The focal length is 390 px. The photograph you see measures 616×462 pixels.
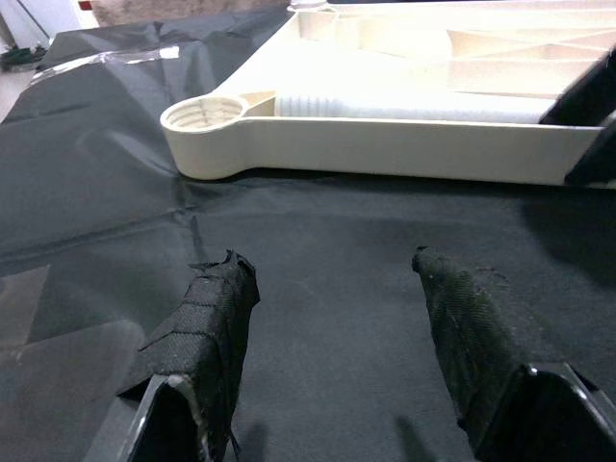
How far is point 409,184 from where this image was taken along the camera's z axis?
225 mm

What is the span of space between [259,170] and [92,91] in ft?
0.799

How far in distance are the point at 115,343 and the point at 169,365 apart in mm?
108

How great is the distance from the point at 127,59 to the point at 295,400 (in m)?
0.463

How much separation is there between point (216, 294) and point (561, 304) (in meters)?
0.142

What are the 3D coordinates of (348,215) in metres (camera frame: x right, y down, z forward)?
(0.020, -0.008, 0.207)

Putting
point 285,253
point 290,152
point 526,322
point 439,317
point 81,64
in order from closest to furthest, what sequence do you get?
point 526,322 → point 439,317 → point 285,253 → point 290,152 → point 81,64

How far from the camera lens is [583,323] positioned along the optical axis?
14.7 cm

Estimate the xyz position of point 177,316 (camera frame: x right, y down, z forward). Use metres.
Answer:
(-0.025, 0.016, 0.073)

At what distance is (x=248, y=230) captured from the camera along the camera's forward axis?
20.2cm

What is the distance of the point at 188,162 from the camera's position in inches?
9.29

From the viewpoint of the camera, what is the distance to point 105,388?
0.454 feet

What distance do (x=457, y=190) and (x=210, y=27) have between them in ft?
1.595

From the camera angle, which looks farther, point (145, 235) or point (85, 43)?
point (85, 43)

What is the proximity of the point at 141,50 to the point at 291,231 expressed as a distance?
413 mm

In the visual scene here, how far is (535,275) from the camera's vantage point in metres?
0.167

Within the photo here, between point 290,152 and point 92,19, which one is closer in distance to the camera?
point 290,152

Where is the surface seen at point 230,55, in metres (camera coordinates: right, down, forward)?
(-0.091, -0.199, 0.440)

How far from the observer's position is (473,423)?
72mm

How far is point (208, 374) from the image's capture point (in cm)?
6.7

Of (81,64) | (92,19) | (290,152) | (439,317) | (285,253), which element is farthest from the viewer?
(92,19)

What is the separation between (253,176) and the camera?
241 mm

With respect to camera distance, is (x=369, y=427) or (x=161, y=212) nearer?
(x=369, y=427)
